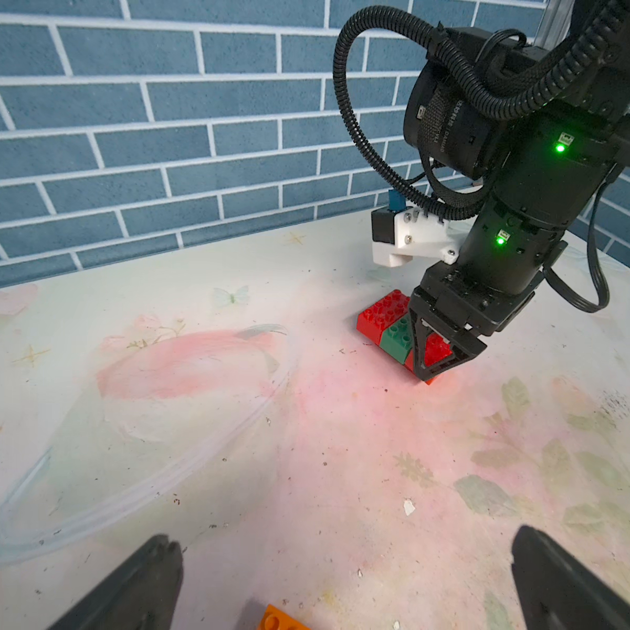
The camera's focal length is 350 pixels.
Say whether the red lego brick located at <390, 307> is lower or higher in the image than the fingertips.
Higher.

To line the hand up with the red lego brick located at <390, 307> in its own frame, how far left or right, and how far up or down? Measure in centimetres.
4.7 centimetres to the right, 5.4 centimetres down.

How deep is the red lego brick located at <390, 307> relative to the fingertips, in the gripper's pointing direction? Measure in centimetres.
28.3 centimetres.

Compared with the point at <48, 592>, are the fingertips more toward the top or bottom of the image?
Top.

